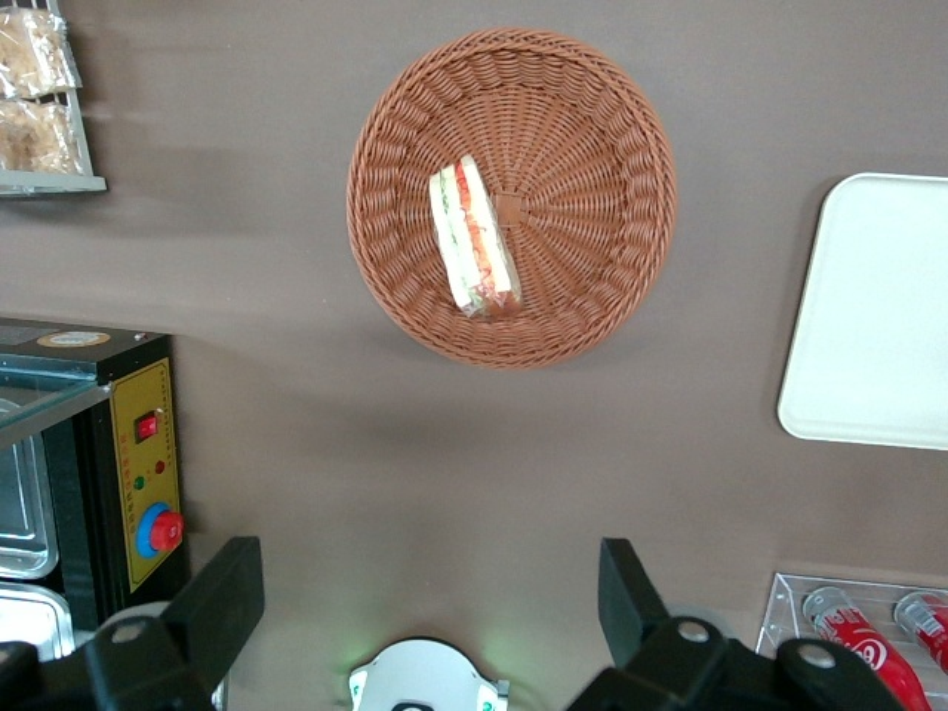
The sandwich @ (474,240) is on the left or the right of the end effector? right
Along the tool's pointing axis, how far past the tip is the sandwich @ (474,240)? 332 mm
Looking through the wrist camera, do I go up or down to face the sandwich @ (474,240) head-on? up
